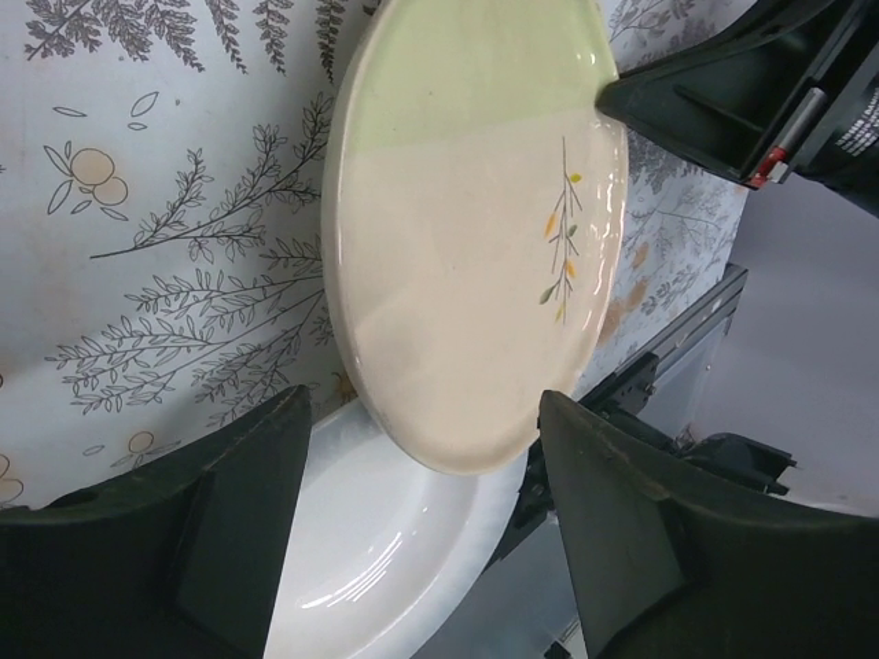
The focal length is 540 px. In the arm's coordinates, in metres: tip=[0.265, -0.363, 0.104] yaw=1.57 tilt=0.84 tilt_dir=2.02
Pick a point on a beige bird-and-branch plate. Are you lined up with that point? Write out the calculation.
Beige bird-and-branch plate: pixel (474, 179)
Spot straight below the gripper: (355, 356)
Gap right in the image: about 0.081 m
Gap up in the image: about 0.035 m
Image right, in the arm's axes = (cos(yaw), sin(yaw)) = (cos(1.57), sin(1.57)) = (0.001, 1.000)
Image up, in the arm's axes = (-sin(yaw), cos(yaw)) = (-1.000, 0.001)
Move = gap right * image right + gap up * image up = 0.081 * (0.001, 1.000) + 0.035 * (-1.000, 0.001) = (-0.035, 0.081) m
Target = tip + move = (0.265, -0.363) + (-0.035, 0.081) = (0.230, -0.282) m
Length of the move = sqrt((-0.035)^2 + 0.081^2) = 0.088 m
Lined up (within 0.02 m)? 0.088 >= 0.02, so no
